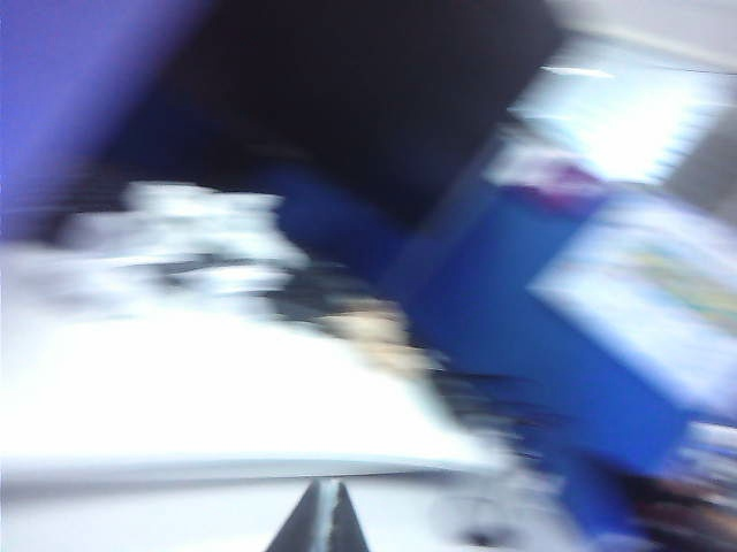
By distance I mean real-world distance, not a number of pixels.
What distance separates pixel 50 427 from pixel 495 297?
0.74 metres

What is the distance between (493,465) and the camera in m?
0.67

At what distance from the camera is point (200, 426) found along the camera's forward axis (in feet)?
1.17

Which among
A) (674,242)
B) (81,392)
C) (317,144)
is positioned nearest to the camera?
(81,392)

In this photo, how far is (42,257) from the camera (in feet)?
1.32

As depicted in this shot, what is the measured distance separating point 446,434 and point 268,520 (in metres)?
0.28

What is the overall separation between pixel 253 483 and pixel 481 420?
14.50 inches

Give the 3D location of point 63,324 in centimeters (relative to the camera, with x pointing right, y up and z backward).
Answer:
(-21.1, -3.2, -35.2)

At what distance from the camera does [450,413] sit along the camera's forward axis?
2.047ft

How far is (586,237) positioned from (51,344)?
2.423ft

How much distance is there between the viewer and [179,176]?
61.6 centimetres

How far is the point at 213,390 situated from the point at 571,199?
67.4 centimetres

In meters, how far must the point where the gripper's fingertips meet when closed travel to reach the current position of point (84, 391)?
0.28

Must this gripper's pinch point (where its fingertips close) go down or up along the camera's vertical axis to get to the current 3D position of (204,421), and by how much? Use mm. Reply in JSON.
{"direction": "down", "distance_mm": 62}

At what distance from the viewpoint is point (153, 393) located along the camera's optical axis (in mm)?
352

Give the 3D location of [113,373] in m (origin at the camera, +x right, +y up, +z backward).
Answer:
(-0.174, -0.063, -0.345)

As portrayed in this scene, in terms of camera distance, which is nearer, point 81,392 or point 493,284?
point 81,392

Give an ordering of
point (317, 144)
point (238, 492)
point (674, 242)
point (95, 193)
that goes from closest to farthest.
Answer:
point (238, 492)
point (95, 193)
point (317, 144)
point (674, 242)

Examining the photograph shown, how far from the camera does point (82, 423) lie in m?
0.30

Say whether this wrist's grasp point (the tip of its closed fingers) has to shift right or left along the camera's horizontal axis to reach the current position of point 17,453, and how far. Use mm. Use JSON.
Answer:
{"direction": "left", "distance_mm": 167}

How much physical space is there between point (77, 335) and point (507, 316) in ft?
2.25

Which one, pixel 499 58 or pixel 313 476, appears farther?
pixel 499 58

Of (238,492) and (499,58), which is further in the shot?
(499,58)

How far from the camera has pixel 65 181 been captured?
46.2 centimetres

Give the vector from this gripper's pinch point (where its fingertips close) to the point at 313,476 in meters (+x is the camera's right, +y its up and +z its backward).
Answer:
(-0.045, -0.130, -0.346)

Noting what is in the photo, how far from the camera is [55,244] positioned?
406mm

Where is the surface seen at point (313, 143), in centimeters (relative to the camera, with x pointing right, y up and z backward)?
(-7.6, 15.8, -61.4)
